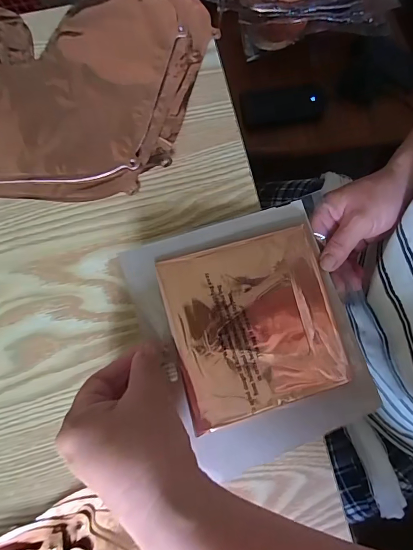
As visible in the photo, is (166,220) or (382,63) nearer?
(166,220)

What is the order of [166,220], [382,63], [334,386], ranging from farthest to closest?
[382,63], [166,220], [334,386]

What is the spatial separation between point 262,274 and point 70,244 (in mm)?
175

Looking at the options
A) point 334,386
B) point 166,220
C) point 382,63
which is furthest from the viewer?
point 382,63

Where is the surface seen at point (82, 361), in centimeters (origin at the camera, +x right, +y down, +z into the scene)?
(-9.5, 6.9, 35.0)

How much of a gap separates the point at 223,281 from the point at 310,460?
0.521 ft

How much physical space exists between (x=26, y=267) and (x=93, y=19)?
25.8cm

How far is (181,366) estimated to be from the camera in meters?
0.318

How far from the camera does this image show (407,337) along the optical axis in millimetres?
305

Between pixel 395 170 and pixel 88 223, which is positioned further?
pixel 88 223

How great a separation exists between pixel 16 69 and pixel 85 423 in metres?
0.352

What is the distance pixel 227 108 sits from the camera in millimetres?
366

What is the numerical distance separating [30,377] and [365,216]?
310 mm

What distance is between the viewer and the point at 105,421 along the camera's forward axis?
0.832ft

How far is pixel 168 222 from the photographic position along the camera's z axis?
35.8 centimetres

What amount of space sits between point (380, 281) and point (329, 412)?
122 mm

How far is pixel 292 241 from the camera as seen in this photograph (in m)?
0.320

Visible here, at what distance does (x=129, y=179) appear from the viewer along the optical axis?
36.7cm

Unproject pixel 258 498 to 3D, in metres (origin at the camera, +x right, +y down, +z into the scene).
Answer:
(0.046, 0.171, 0.307)

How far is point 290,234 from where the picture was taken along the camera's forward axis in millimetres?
322

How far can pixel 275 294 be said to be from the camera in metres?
0.315

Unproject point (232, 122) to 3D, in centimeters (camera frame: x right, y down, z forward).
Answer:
(2.9, -15.2, 36.3)

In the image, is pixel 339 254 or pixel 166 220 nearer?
pixel 339 254
